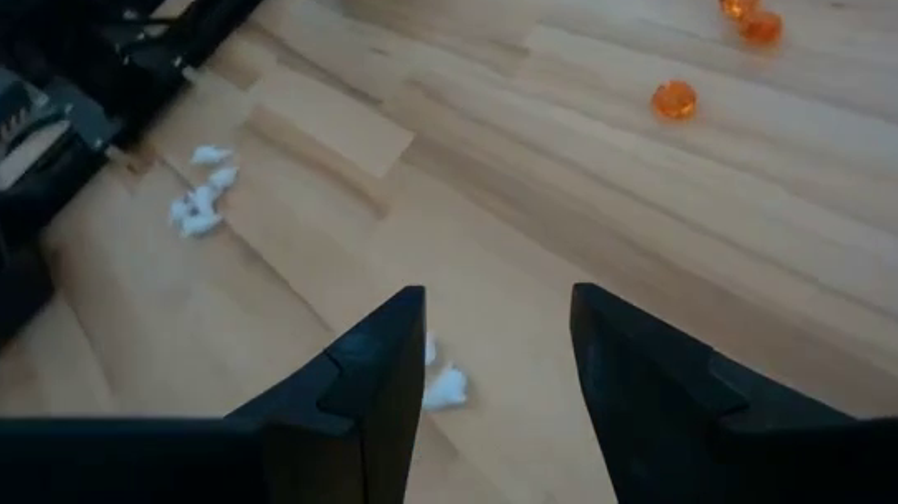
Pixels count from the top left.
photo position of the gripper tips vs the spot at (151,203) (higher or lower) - Lower.
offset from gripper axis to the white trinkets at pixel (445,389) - 0.6 inches to the left and 4.9 inches down.
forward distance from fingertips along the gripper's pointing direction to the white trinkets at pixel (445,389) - 4.9 inches.
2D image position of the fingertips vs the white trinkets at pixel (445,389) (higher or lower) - Higher.
